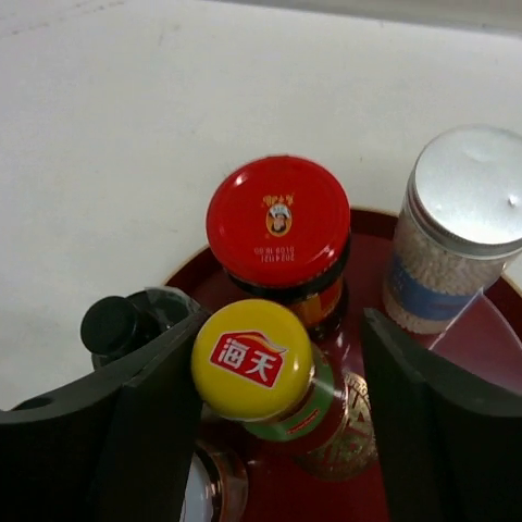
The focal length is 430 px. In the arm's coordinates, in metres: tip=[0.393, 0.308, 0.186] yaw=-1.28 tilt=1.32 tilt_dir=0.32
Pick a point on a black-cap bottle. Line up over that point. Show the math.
Black-cap bottle: pixel (114, 324)
Going straight down, the gripper lands at: (285, 320)
Error right in the image ≈ -0.071 m
Error up in the image ≈ 0.006 m
Image right, in the arm's axes = (cos(yaw), sin(yaw)) = (cos(-1.28), sin(-1.28)) = (0.287, -0.958)
Image up, in the arm's axes = (-sin(yaw), cos(yaw)) = (0.958, 0.287)
Move = error right × image right + error up × image up = -0.071 × (0.287, -0.958) + 0.006 × (0.958, 0.287) = (-0.015, 0.070) m
Goal = tip + move = (0.393, 0.308) + (-0.015, 0.070) = (0.378, 0.378) m
Distance to move = √((-0.015)² + 0.070²) = 0.072 m
Already lined up (within 0.02 m)? 0.072 ≥ 0.02, so no
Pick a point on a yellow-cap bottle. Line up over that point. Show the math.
Yellow-cap bottle: pixel (252, 360)
Going straight down, the gripper lands at: (285, 320)
Error right in the image ≈ -0.005 m
Error up in the image ≈ -0.021 m
Image right, in the arm's axes = (cos(yaw), sin(yaw)) = (cos(-1.28), sin(-1.28)) = (0.287, -0.958)
Image up, in the arm's axes = (-sin(yaw), cos(yaw)) = (0.958, 0.287)
Move = error right × image right + error up × image up = -0.005 × (0.287, -0.958) + (-0.021) × (0.958, 0.287) = (-0.022, -0.001) m
Goal = tip + move = (0.393, 0.308) + (-0.022, -0.001) = (0.371, 0.307) m
Distance to move = √((-0.022)² + (-0.001)²) = 0.022 m
Already lined up (within 0.02 m)? 0.022 ≥ 0.02, so no
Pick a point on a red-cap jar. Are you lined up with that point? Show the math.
Red-cap jar: pixel (278, 223)
Going straight down, the gripper lands at: (285, 320)
Error right in the image ≈ -0.006 m
Error up in the image ≈ 0.052 m
Image right, in the arm's axes = (cos(yaw), sin(yaw)) = (cos(-1.28), sin(-1.28)) = (0.287, -0.958)
Image up, in the arm's axes = (-sin(yaw), cos(yaw)) = (0.958, 0.287)
Move = error right × image right + error up × image up = -0.006 × (0.287, -0.958) + 0.052 × (0.958, 0.287) = (0.048, 0.021) m
Goal = tip + move = (0.393, 0.308) + (0.048, 0.021) = (0.441, 0.329) m
Distance to move = √(0.048² + 0.021²) = 0.052 m
Lined up (within 0.02 m)? 0.052 ≥ 0.02, so no
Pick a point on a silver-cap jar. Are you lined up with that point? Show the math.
Silver-cap jar: pixel (482, 195)
Going straight down, the gripper lands at: (285, 320)
Error right in the image ≈ 0.078 m
Error up in the image ≈ 0.051 m
Image right, in the arm's axes = (cos(yaw), sin(yaw)) = (cos(-1.28), sin(-1.28)) = (0.287, -0.958)
Image up, in the arm's axes = (-sin(yaw), cos(yaw)) = (0.958, 0.287)
Move = error right × image right + error up × image up = 0.078 × (0.287, -0.958) + 0.051 × (0.958, 0.287) = (0.071, -0.060) m
Goal = tip + move = (0.393, 0.308) + (0.071, -0.060) = (0.464, 0.248) m
Distance to move = √(0.071² + (-0.060)²) = 0.093 m
Lined up (within 0.02 m)? 0.093 ≥ 0.02, so no
